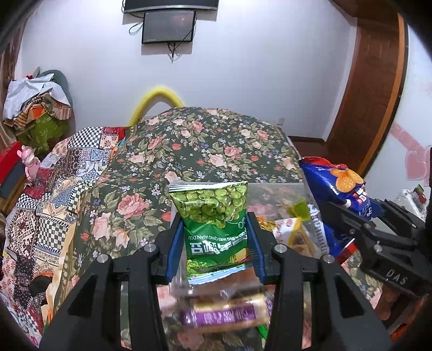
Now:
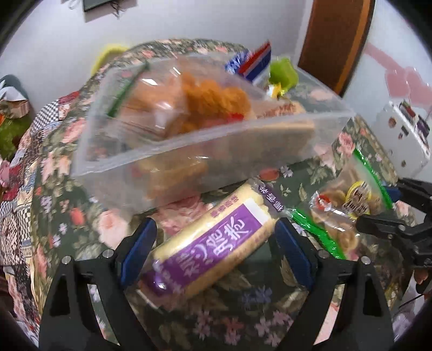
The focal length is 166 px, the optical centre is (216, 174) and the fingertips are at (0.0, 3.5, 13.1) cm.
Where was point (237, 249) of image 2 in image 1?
[238, 323]
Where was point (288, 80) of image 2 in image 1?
[306, 215]
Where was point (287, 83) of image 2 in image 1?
[305, 217]
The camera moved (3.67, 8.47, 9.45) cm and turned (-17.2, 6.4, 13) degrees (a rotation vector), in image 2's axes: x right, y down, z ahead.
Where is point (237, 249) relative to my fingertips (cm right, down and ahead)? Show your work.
Match in image 1: (238, 323)
Lens distortion: too large to triangulate
Depth by eye ≈ 10.5 cm
Right of the camera ≈ 1.4 cm
Down from the camera ≈ 5.1 cm
From the fingertips = (right, down, depth) - fingertips = (1.4, 5.1, 10.5) - (0.0, 3.5, 13.1) = (1.4, 1.6, -2.6) cm
Is that point where the fingertips would close? maybe
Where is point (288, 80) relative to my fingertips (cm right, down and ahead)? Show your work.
Match in image 1: (306, 215)
Lens distortion: too large to triangulate
Depth by eye ≈ 18.5 cm
Right of the camera ≈ 9.9 cm
Down from the camera ≈ -12.9 cm
From the fingertips = (right, down, depth) - fingertips = (9.9, -12.9, 18.5) - (0.0, 3.5, 13.1) = (9.9, -16.4, 5.4) cm
Is that point where the fingertips would close? no
